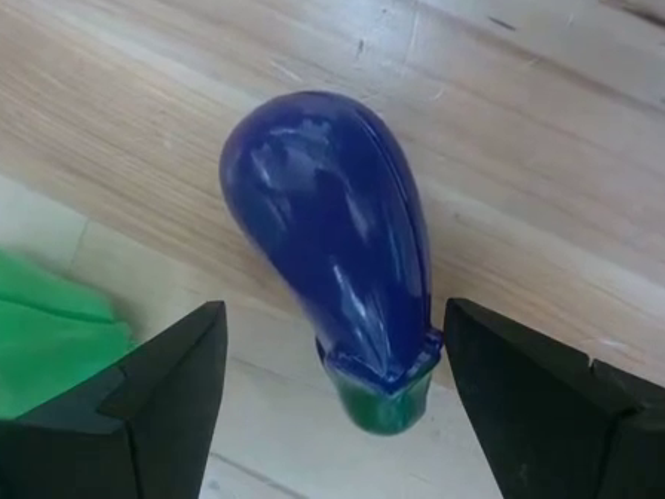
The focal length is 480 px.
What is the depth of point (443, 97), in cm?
10.9
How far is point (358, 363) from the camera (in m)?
0.091
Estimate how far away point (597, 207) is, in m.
0.109
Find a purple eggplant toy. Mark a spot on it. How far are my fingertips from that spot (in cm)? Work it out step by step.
Where the fingertips would meet: at (337, 317), depth ≈ 10.9 cm
Purple eggplant toy: at (333, 254), depth ≈ 8.5 cm
Forward = object depth - fingertip depth = 8.5 - 10.9 = -2.4 cm
Right of the fingertips ≈ -0.3 cm
Down from the fingertips ≈ -1.5 cm
Total distance = sqrt(forward^2 + right^2 + down^2) = sqrt((-2.4)^2 + (-0.3)^2 + (-1.5)^2) = 2.8 cm
